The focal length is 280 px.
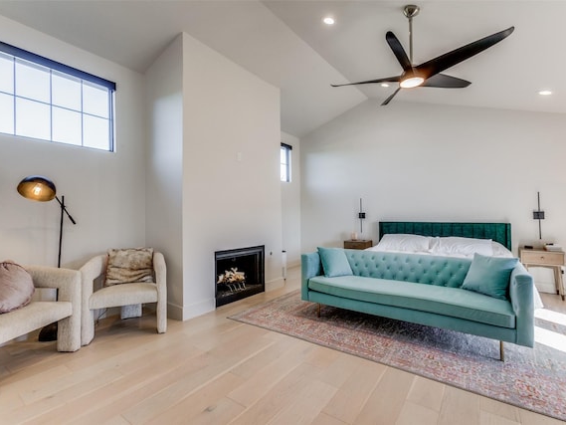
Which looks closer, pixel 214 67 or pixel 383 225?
pixel 214 67

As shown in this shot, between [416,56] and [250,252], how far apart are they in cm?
342

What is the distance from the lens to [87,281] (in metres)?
2.77

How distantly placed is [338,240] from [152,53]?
4.90 m

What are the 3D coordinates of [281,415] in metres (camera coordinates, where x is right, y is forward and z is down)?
(-0.01, 1.79, 1.28)

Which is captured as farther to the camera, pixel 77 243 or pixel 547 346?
pixel 77 243

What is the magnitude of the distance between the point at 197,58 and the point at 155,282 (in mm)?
2798

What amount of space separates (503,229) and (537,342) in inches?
96.3

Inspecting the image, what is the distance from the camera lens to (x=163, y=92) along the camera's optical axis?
12.0 ft

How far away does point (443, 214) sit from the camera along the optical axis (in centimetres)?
532

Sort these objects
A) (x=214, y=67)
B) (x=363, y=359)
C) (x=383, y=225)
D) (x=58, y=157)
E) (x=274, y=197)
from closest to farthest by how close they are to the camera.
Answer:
(x=363, y=359) → (x=58, y=157) → (x=214, y=67) → (x=274, y=197) → (x=383, y=225)

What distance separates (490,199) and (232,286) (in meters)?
4.60

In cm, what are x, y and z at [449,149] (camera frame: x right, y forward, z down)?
(308, 527, -116)

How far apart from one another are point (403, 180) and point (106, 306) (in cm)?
534

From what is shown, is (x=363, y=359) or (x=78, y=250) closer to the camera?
(x=363, y=359)

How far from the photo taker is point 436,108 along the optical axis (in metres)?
5.38

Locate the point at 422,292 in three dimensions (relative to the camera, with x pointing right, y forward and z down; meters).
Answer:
(1.40, 2.86, 0.80)

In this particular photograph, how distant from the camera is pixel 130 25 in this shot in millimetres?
3148

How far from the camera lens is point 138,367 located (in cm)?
234

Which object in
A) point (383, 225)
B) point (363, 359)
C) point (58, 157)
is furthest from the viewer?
point (383, 225)

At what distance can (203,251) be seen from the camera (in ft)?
12.0

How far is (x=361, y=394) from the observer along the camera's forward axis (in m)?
1.99

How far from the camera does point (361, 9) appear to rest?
2.96 m
